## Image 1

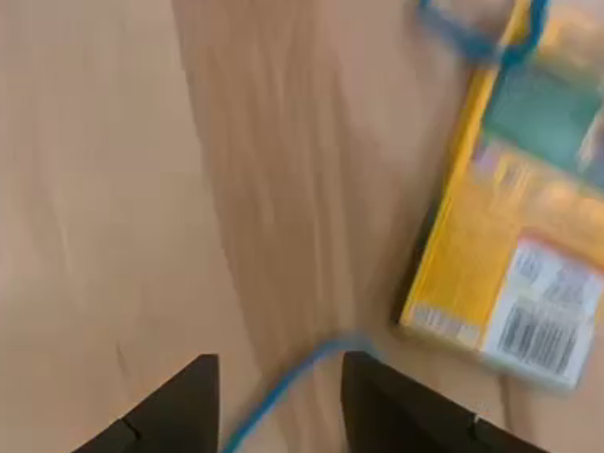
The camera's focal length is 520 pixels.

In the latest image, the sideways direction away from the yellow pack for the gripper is left.
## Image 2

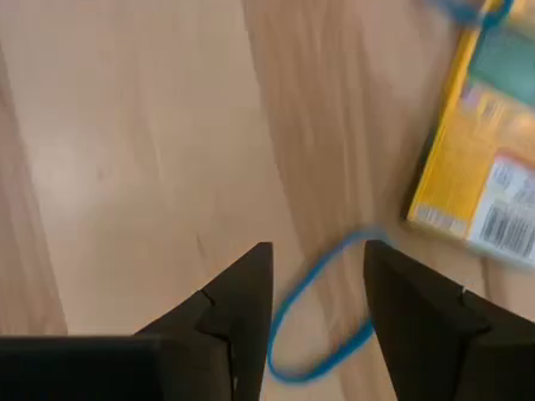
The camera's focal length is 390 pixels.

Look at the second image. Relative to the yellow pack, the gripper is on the left.
